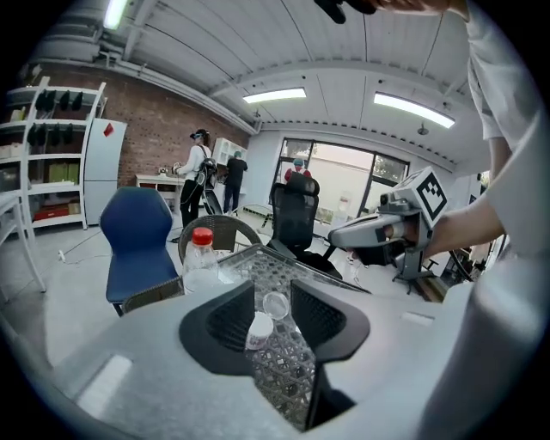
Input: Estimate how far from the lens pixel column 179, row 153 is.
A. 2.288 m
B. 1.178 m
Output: A
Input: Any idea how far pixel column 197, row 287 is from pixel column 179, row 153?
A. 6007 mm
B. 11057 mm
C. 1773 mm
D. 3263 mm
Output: D
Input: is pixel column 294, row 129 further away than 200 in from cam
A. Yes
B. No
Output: B
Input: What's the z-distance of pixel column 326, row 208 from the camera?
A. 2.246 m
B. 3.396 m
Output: B
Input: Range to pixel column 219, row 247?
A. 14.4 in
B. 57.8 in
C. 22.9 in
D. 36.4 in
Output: D
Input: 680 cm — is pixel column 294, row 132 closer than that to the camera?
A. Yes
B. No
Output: A
